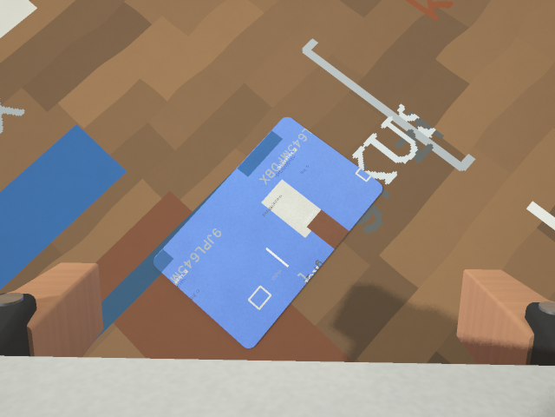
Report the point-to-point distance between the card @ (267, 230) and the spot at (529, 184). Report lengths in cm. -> 11.0 cm
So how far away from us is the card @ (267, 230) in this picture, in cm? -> 19.5 cm
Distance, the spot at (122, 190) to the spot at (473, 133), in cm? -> 15.3 cm
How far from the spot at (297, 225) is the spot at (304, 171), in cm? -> 2.4 cm
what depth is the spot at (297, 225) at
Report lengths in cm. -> 19.6 cm
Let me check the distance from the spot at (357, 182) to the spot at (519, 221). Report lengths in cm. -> 6.6 cm
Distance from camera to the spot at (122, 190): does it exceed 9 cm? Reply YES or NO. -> YES
